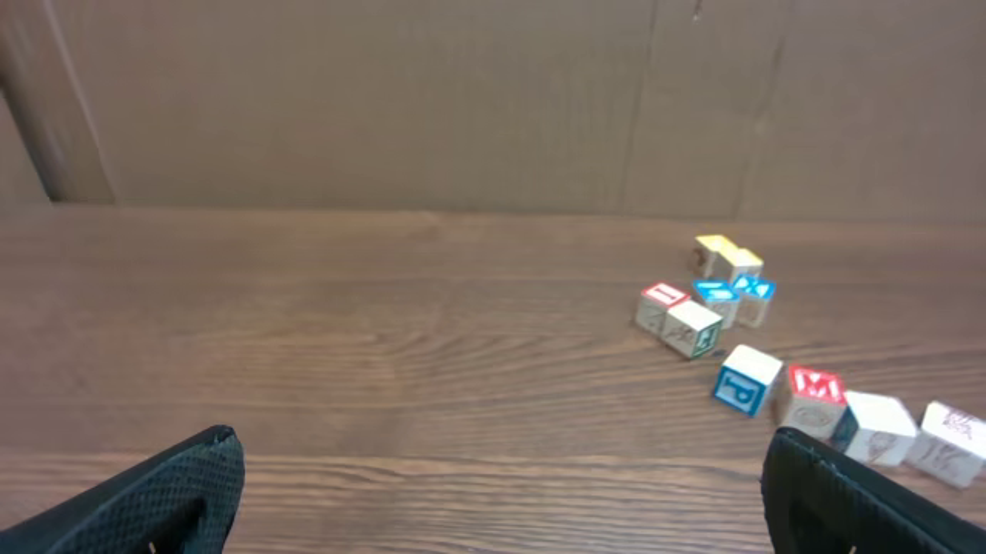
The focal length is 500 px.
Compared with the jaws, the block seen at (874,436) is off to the right.
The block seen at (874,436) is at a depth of 29 cm.
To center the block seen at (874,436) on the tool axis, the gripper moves 22 cm right and 14 cm down.
